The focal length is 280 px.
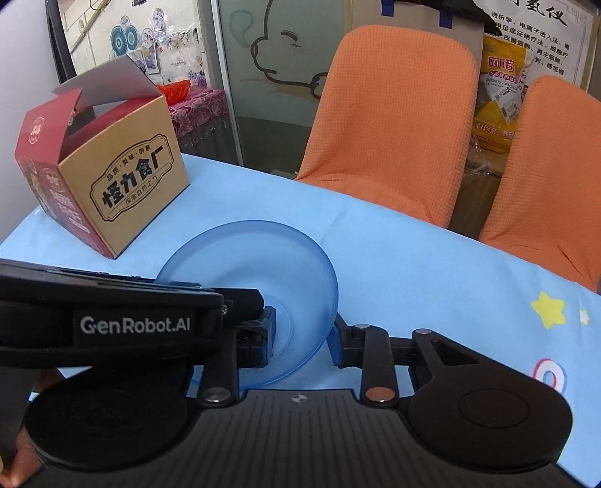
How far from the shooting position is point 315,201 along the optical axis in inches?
10.21

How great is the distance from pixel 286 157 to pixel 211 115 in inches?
19.57

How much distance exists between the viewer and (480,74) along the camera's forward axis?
0.651 meters

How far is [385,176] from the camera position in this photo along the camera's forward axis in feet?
2.105

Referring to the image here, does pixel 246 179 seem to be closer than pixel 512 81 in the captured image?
Yes

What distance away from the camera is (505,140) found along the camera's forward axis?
703 mm

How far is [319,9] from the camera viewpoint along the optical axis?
864 millimetres

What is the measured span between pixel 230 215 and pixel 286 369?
0.545ft

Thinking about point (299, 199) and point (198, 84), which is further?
point (198, 84)

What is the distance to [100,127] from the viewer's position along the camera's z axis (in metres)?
0.175

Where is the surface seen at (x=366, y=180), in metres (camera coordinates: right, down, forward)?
(0.164, -0.162, 0.679)

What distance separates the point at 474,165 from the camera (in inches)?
27.65

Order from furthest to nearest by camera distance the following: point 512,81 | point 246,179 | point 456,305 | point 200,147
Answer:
point 200,147
point 512,81
point 246,179
point 456,305

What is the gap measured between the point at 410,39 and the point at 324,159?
0.377 m

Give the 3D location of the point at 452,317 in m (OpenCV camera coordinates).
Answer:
(0.106, 0.050, 0.171)

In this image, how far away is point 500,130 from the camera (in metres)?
0.690

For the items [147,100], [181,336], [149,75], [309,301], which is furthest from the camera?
[149,75]

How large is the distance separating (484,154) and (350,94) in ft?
1.594

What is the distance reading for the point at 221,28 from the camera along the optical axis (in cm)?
111.1

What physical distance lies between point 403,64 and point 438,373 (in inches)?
24.92

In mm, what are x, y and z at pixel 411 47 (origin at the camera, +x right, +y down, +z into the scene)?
(240, -429, 462)

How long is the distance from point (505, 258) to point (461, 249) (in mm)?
47

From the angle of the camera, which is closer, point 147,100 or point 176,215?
point 147,100
